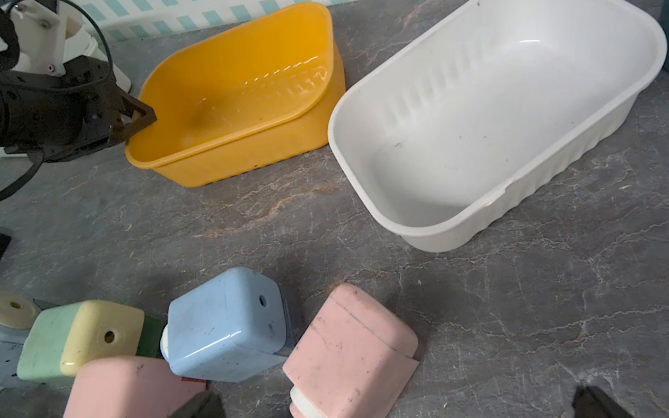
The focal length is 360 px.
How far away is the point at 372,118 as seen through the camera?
341 mm

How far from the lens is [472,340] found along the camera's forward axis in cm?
24.7

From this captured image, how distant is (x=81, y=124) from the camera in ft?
1.24

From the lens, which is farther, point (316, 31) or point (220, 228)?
point (316, 31)

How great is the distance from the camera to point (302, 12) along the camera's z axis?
0.43 meters

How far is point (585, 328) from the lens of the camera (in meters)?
0.22

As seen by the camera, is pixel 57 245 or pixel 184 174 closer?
pixel 184 174

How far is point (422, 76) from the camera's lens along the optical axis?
335 millimetres

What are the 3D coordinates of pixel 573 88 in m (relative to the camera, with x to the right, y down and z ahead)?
(0.219, -0.103, 0.295)

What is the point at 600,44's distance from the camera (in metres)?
0.27

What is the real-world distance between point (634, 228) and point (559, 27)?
0.614 ft

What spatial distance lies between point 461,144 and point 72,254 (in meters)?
0.48

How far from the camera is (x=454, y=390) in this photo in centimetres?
23.9

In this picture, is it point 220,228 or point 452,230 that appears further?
point 220,228

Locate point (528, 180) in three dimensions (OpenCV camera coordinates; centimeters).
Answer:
(13.5, -1.9, 22.8)

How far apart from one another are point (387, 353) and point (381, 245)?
0.12 meters
